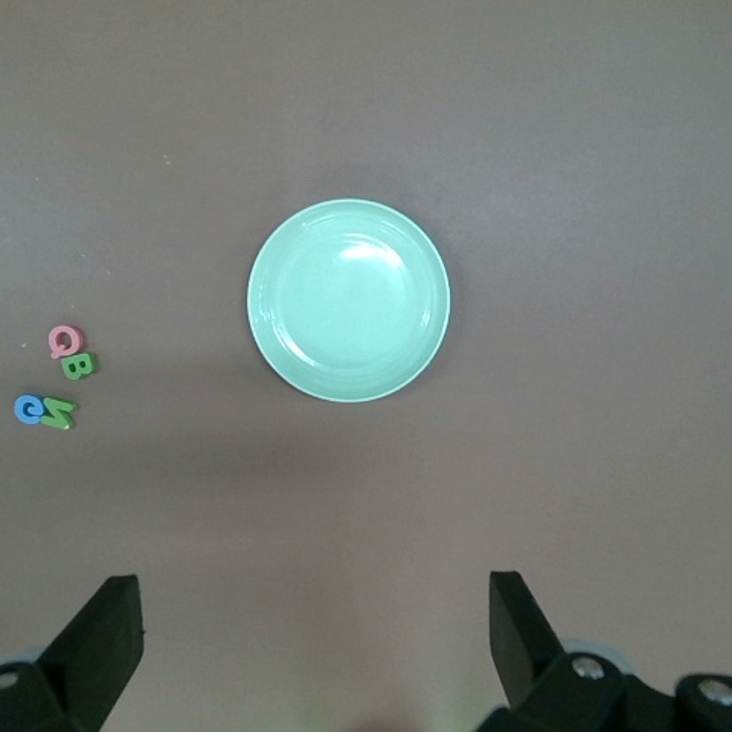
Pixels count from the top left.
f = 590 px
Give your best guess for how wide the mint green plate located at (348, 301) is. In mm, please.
199
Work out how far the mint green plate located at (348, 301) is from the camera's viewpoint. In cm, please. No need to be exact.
60
